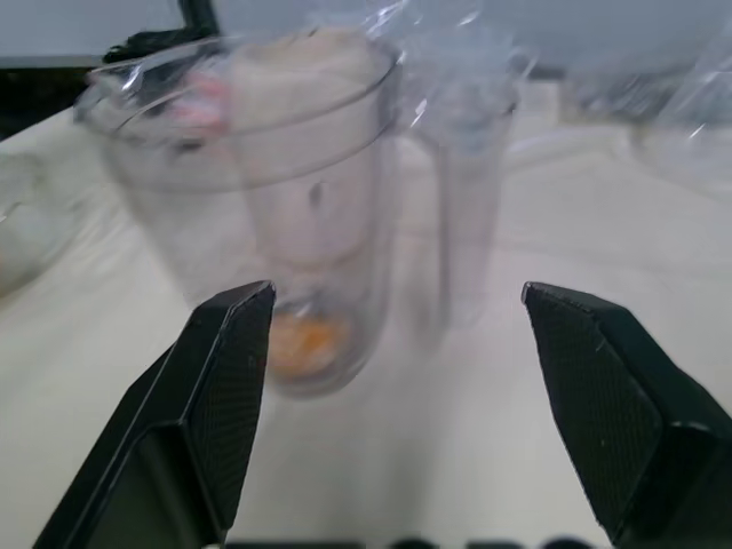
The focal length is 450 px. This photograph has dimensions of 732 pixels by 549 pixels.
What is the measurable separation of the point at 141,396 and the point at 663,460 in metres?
0.07

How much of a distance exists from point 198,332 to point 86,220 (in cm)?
44.9

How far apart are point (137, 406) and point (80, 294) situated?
363 mm

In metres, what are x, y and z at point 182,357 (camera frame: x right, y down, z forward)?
(-0.026, 0.012, 0.066)

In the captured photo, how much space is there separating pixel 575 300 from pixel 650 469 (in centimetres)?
3.1

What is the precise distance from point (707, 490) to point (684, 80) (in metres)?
0.49

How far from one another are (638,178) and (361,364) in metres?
0.31

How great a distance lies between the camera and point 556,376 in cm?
8.7

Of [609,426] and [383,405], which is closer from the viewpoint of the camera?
[609,426]

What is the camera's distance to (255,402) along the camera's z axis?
0.273 feet

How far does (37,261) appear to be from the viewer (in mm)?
384

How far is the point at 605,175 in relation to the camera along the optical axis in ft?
1.34

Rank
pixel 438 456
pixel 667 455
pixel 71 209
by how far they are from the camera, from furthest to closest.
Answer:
pixel 71 209
pixel 438 456
pixel 667 455

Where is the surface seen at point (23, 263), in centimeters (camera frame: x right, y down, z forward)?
(-28.7, -0.9, 37.8)

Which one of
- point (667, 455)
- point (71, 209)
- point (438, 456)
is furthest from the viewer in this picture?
point (71, 209)

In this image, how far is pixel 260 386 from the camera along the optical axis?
0.09 metres

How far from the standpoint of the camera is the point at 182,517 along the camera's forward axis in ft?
0.20

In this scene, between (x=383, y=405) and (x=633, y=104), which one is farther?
(x=633, y=104)

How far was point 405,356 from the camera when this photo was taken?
0.28m

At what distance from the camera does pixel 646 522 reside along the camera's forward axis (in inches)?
2.47

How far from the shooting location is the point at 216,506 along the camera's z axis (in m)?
0.07

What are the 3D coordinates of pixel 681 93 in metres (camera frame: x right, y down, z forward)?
(0.307, -0.174, 0.429)

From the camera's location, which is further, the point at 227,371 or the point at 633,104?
the point at 633,104
